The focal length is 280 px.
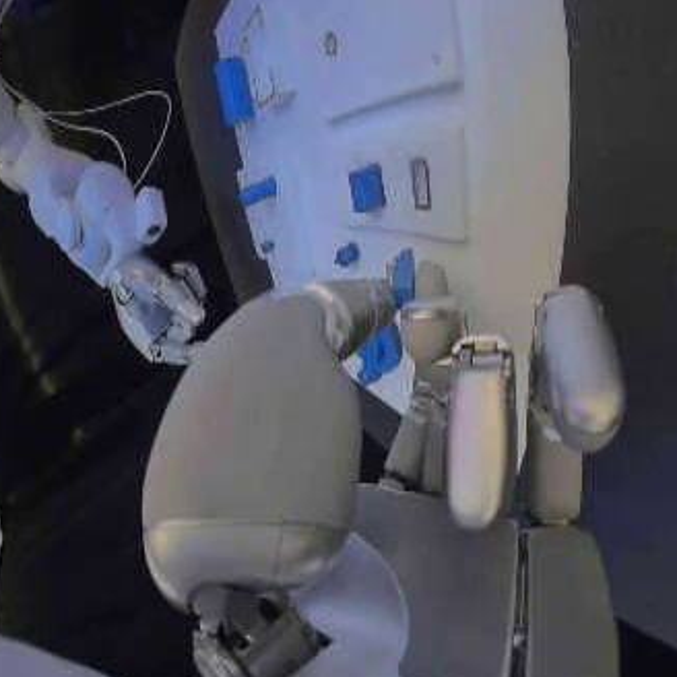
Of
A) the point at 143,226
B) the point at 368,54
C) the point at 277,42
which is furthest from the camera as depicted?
the point at 143,226

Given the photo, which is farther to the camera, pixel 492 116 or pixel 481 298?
pixel 481 298

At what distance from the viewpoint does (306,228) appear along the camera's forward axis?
0.274 metres

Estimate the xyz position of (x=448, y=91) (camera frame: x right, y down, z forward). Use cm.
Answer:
(5.3, -9.9, 11.1)

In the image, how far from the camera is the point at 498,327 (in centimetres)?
15.0

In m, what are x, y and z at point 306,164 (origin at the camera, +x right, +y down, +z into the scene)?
(-0.030, -0.123, 0.230)

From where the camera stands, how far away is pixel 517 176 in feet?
0.343

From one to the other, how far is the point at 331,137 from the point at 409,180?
0.081 metres

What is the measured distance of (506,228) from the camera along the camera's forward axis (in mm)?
120

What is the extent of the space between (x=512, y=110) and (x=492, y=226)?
1.92 inches

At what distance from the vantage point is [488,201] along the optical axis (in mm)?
122

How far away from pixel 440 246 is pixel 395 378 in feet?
0.434

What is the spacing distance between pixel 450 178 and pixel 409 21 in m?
0.071

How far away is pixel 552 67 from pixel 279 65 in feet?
0.665

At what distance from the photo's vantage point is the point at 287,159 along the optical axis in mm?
252

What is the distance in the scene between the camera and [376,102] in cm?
14.1

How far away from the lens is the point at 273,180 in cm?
26.9

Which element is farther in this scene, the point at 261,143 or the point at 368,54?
the point at 261,143

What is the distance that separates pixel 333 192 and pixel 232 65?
0.178m

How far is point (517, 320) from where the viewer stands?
0.138m

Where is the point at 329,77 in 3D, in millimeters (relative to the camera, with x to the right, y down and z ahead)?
(-10, -142, 160)

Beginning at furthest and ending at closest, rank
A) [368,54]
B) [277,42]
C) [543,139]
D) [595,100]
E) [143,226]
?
1. [143,226]
2. [277,42]
3. [368,54]
4. [543,139]
5. [595,100]

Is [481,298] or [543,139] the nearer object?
[543,139]
